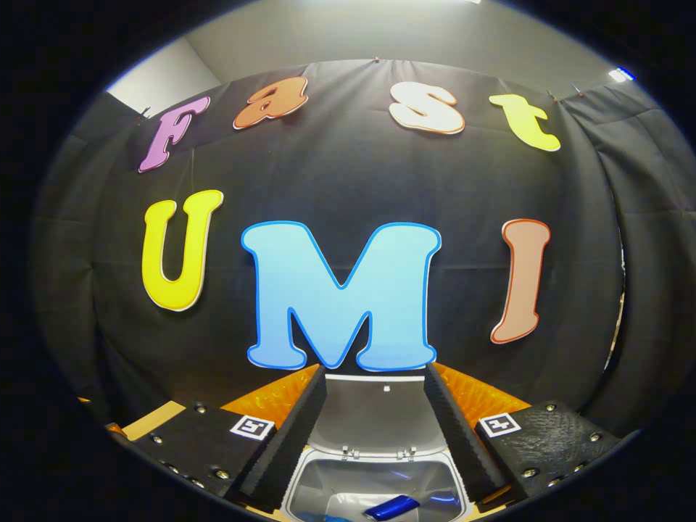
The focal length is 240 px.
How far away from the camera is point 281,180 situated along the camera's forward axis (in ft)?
1.35

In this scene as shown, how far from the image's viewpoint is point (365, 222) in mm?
383

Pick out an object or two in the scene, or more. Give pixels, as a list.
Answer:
- blue pop can [392, 507]

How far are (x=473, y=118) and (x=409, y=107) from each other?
0.523ft

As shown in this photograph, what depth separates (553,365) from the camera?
0.33 metres

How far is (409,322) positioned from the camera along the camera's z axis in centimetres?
35.8

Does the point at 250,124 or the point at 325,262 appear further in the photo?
the point at 250,124

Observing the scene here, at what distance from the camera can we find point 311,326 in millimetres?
370

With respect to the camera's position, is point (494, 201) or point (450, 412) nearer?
point (450, 412)

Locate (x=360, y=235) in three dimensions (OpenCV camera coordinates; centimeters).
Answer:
(2.1, -4.8, 38.1)

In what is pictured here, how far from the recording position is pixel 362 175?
15.59 inches

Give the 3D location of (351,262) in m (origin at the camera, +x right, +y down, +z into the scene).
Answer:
(0.006, 0.003, 0.375)

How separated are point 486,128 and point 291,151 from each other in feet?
1.49

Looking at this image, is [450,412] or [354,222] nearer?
[450,412]

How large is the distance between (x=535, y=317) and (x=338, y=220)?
1.483ft

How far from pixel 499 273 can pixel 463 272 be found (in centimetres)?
7.8

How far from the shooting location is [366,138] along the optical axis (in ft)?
1.34

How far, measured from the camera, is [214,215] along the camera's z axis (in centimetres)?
41.9
